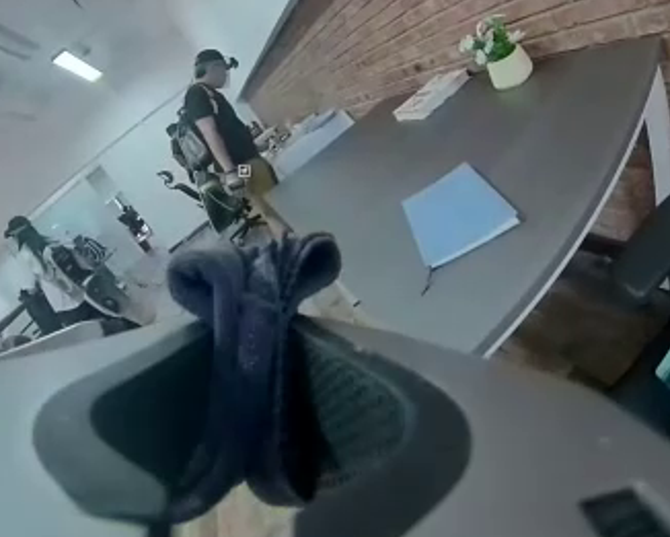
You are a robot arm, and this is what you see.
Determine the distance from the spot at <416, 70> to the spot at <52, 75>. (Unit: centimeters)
475.4 centimeters
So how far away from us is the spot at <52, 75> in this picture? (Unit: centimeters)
251.8 centimeters
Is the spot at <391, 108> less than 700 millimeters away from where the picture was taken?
No
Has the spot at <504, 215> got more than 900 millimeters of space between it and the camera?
No
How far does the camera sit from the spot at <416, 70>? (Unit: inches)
43.6 inches
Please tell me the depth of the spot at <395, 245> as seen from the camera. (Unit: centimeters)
57.8 centimeters
